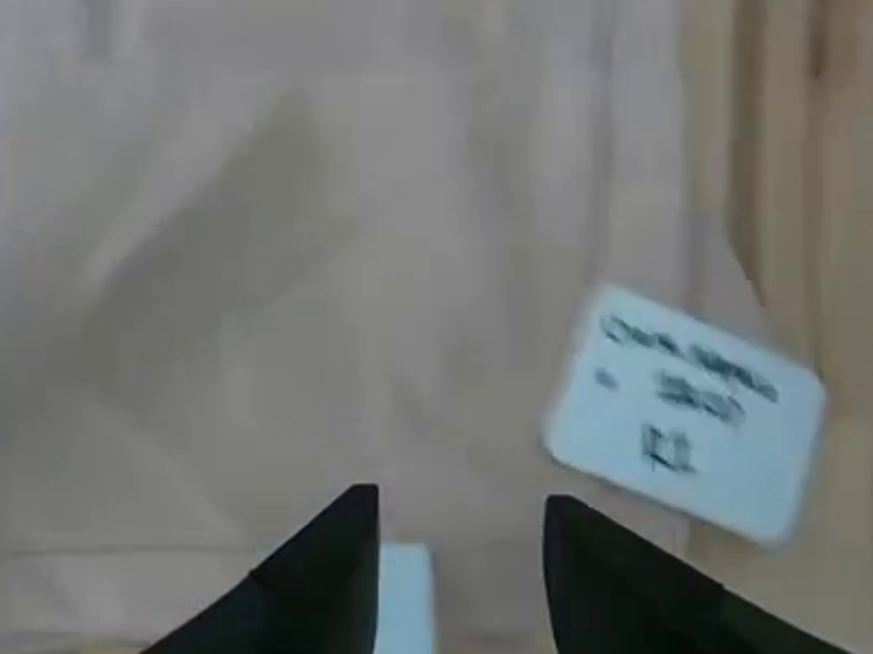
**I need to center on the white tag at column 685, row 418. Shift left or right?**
Right.

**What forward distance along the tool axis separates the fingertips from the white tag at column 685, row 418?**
21 millimetres.

